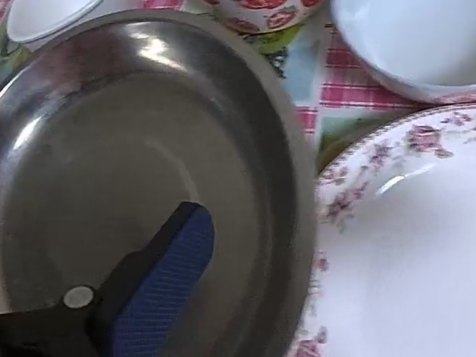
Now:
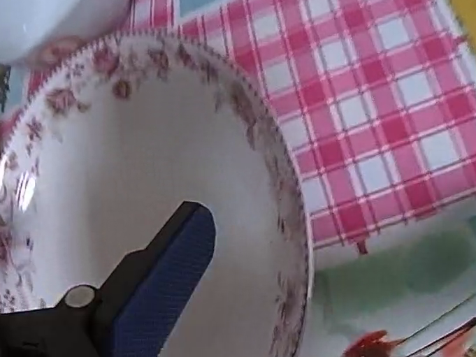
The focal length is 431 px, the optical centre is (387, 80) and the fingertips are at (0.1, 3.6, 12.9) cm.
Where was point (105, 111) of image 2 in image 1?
[465, 164]
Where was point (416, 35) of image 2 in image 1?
out of view
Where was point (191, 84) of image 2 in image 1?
out of view
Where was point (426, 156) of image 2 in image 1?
out of view
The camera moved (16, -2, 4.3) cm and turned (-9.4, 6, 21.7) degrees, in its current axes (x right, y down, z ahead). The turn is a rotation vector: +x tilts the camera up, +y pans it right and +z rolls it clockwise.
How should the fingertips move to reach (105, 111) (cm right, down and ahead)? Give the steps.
In image 1: (465, 164)
Lens distortion: too large to triangulate
Depth ≈ 17.4 cm
Right of the camera ≈ -13.5 cm
Down from the camera ≈ 1.5 cm
Offset = (right, down, depth) − fingertips = (-13.5, 1.5, 17.4) − (0.1, 3.6, 12.9) = (-13.6, -2.1, 4.5) cm
Is that point where the fingertips would close? no
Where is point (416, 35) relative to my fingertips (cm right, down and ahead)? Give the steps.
In image 1: out of view, so can't triangulate
Depth ≈ 17.7 cm
Right of the camera = (x − centre x) × depth ÷ focal length = (416 − 387) × 17.7 ÷ 431 = 1.2 cm
Down from the camera = (y − centre y) × depth ÷ focal length = (35 − 80) × 17.7 ÷ 431 = -1.8 cm
Offset = (right, down, depth) − fingertips = (1.2, -1.8, 17.7) − (0.1, 3.6, 12.9) = (1.1, -5.4, 4.8) cm
Is that point where the fingertips would close? no
